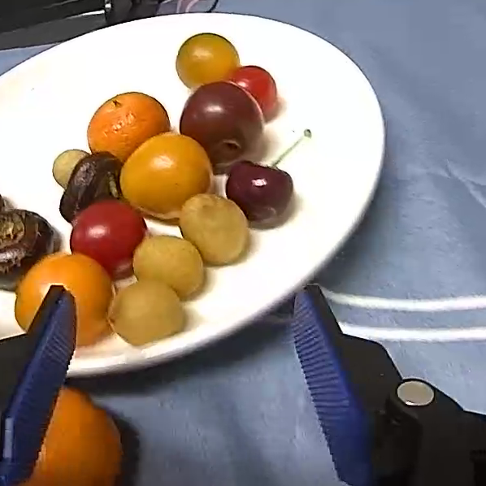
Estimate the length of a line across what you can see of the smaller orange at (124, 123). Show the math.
Actual span: about 4.2 cm
Edge pixels: (89, 149), (158, 100)
Apparent span = sqrt((158 - 89)^2 + (149 - 100)^2) = 85 px
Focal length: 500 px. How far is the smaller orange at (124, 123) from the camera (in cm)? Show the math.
Distance from the camera = focal length * actual span / apparent span = 500 * 4.2 / 85 = 24.7 cm
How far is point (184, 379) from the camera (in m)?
0.172
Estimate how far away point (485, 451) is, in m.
0.064
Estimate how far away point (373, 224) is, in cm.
20.6
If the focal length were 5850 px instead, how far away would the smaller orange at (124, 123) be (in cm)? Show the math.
Distance from the camera = focal length * actual span / apparent span = 5850 * 4.2 / 85 = 289.1 cm
